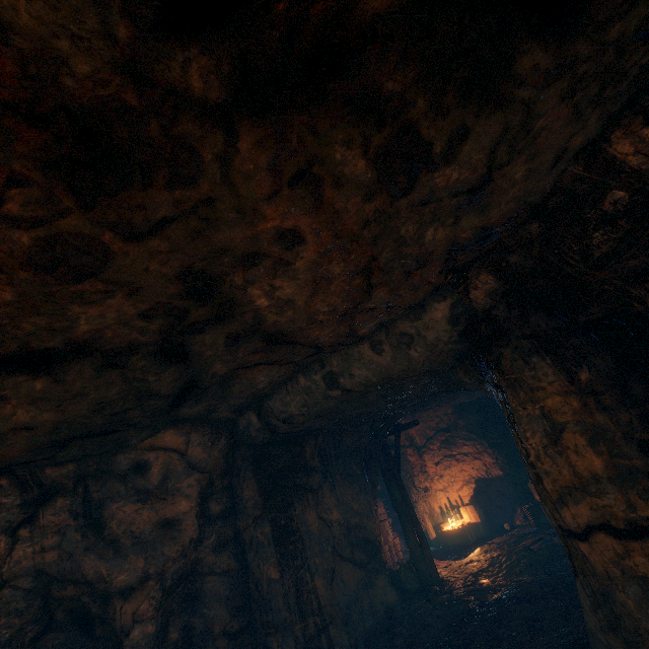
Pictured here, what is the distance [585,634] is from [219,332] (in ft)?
23.5

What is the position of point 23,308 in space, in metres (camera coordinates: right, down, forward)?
(-2.35, -0.12, 2.54)

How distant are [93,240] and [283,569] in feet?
23.0

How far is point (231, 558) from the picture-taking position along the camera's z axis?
7.16 meters

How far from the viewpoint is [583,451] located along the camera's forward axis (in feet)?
12.4

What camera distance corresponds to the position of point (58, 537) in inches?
216

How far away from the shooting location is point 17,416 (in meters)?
3.49

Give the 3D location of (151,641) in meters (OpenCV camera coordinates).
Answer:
(-2.85, 5.23, 5.36)

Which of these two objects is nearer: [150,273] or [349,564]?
[150,273]

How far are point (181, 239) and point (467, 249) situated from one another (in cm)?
351

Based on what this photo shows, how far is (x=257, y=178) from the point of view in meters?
2.53

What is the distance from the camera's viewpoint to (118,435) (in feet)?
17.2

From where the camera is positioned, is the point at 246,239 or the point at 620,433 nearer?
the point at 246,239

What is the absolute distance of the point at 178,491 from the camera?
6594mm

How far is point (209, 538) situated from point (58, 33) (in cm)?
814

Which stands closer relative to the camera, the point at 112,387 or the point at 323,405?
the point at 112,387

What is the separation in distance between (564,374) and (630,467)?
45.1 inches

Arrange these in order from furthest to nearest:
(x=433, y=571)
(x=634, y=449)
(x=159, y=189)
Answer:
1. (x=433, y=571)
2. (x=634, y=449)
3. (x=159, y=189)

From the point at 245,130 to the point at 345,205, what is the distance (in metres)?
1.17

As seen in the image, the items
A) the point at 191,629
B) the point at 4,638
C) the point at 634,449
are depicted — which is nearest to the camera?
the point at 634,449

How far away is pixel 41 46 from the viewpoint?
4.59 ft

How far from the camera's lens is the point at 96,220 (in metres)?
2.20

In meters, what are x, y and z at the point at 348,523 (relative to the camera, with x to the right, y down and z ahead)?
(0.62, 5.18, 8.44)
